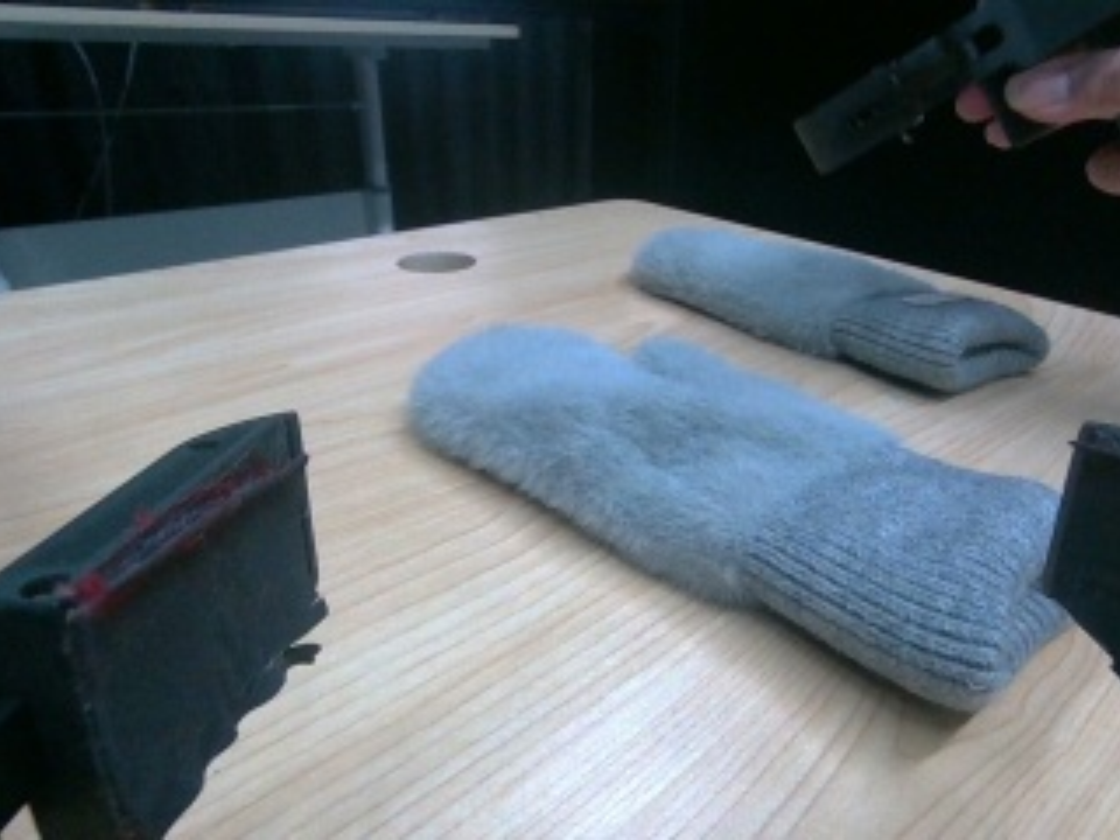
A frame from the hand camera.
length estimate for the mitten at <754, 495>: 21.4 centimeters
